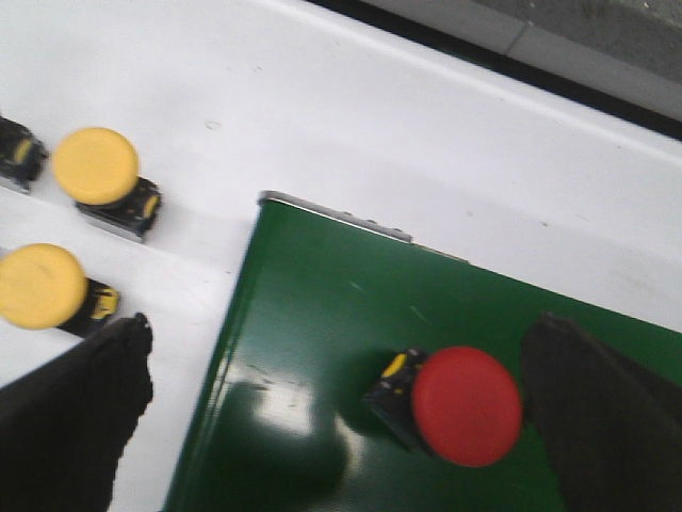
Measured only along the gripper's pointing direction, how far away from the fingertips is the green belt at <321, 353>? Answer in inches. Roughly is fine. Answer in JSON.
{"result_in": 4}
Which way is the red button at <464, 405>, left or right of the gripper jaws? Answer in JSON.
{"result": "right"}
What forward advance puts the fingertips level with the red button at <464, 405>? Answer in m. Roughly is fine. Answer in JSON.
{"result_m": 0.04}
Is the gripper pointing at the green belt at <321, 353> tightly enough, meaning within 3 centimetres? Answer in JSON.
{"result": false}
